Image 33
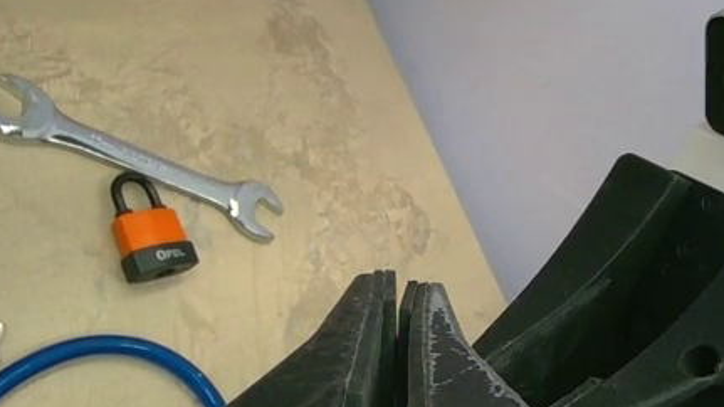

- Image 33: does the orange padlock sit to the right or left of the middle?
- left
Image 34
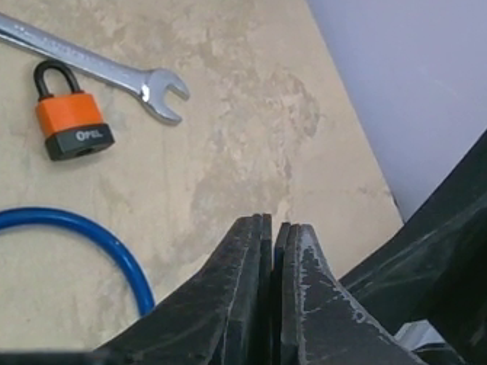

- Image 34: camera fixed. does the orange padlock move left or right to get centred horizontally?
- right
